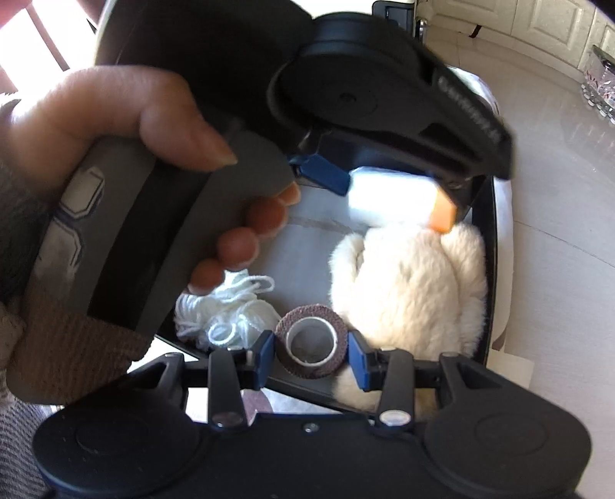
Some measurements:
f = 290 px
Q: Work out how far the spot at pixel 278,164 is from the camera's viewpoint. Give it in centimeters. A rough figure will do.
A: 10 cm
Q: Tell me the distance between the camera and the spot at pixel 399,383. Give it in centimeters. A rough figure will do.
A: 7 cm
Q: The spot at pixel 265,110 and the spot at pixel 476,92: how much farther off is the second one, in centimeters? A rough figure will do.
A: 24 cm
Q: Where along the depth axis is the spot at pixel 354,210, counting from the camera, in centimeters? A rough figure will do.
A: 21 cm
Q: Between the spot at pixel 236,452 and the spot at pixel 215,343, which is further from where the shot was taken?
A: The spot at pixel 215,343
